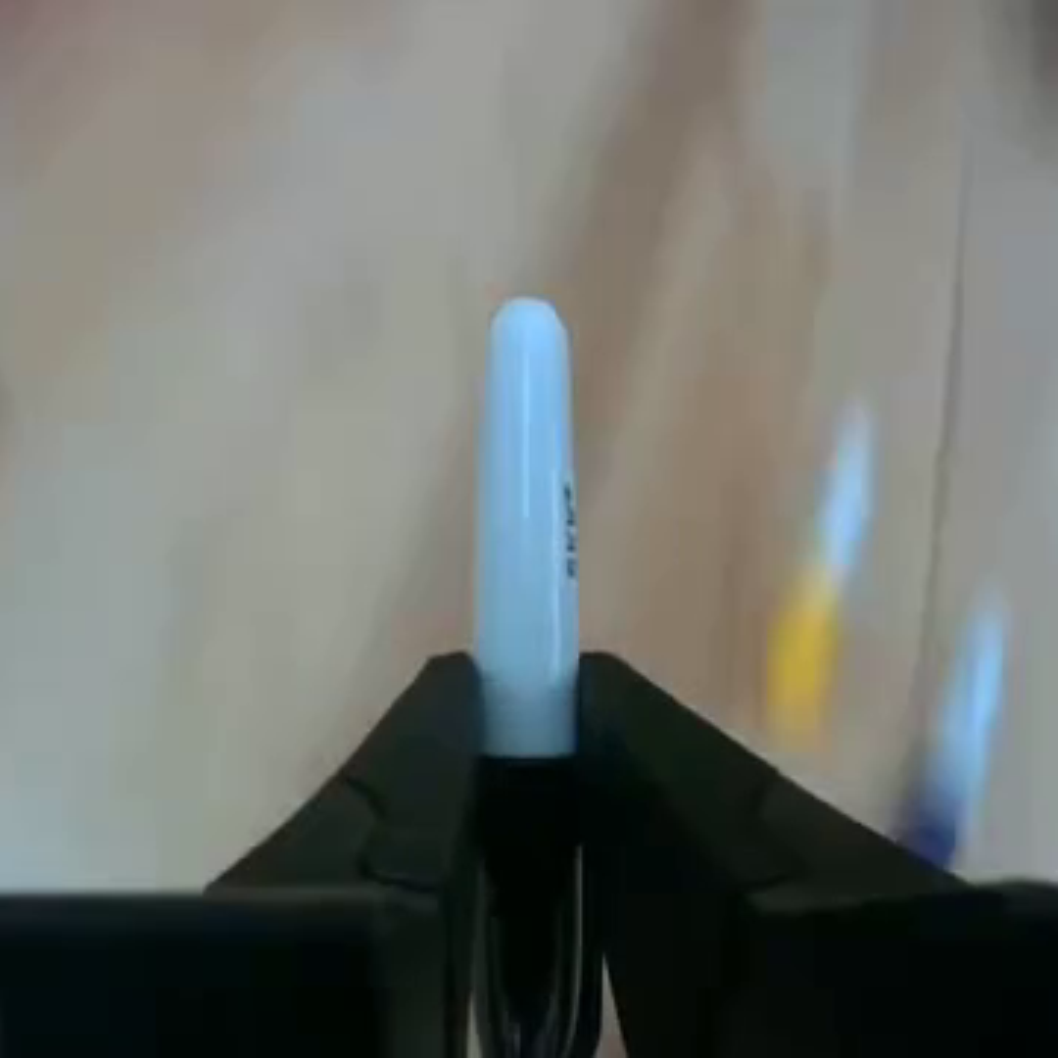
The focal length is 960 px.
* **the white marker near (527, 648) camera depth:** 10.2 cm.
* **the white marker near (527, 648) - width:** 1.1 cm.
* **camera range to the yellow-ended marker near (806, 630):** 22.5 cm.
